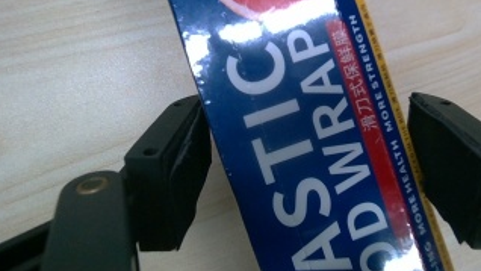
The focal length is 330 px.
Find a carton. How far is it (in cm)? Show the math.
Location: (285, 53)
Edges: (209, 123), (384, 64)
Size in pixels = sqrt((384 - 209)**2 + (123 - 64)**2) = 185 px
True size ~ 4.4 cm
Distance from the camera = focal length * true size / size in pixels = 330 * 4.4 / 185 = 7.8 cm
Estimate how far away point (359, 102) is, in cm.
7.9
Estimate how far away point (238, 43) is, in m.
0.078
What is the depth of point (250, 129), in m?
0.078
